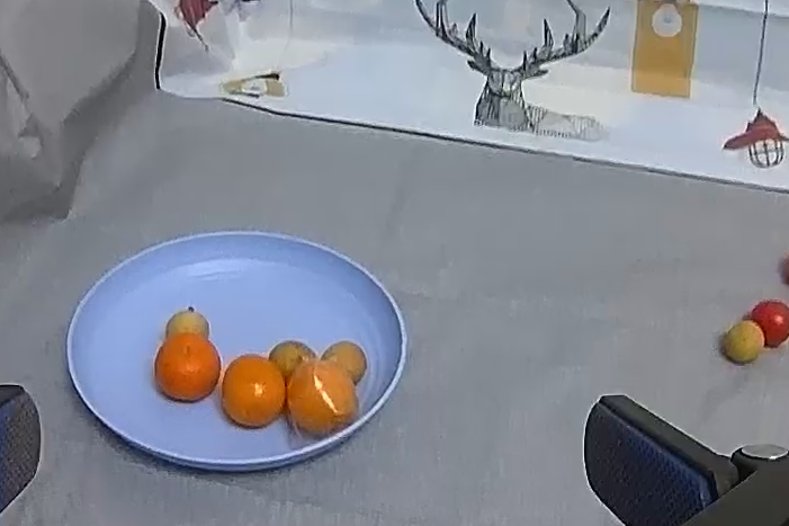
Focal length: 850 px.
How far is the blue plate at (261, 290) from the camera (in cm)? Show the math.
Real size ≈ 19.5 cm
Edges: (68, 351), (405, 351)
Size in pixels = 405 − 68 = 337 px
Depth = focal length × real size ÷ size in pixels = 850 × 19.5 ÷ 337 = 49.2 cm
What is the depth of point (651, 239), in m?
0.594
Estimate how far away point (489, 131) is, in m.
0.731
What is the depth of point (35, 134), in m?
0.568
